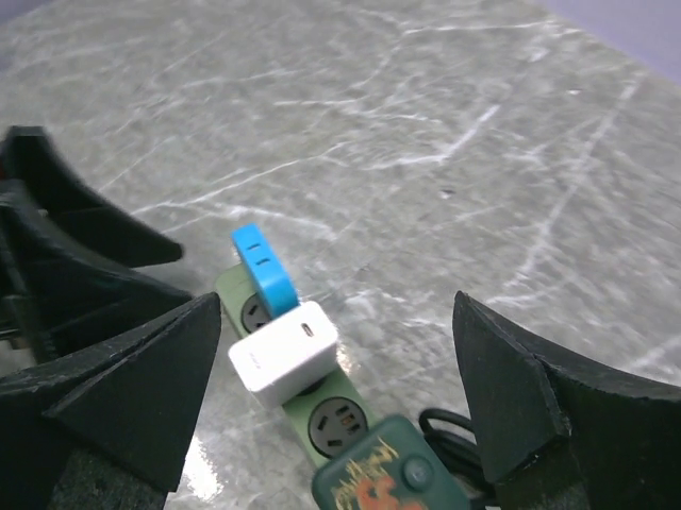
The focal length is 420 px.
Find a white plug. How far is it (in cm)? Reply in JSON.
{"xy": [284, 356], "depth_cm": 21.9}
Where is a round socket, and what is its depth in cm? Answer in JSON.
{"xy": [336, 425], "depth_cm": 25.4}
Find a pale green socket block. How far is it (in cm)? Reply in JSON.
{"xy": [235, 287], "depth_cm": 30.2}
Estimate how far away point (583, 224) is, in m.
0.365
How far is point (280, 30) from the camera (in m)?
0.477
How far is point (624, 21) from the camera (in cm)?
44.8
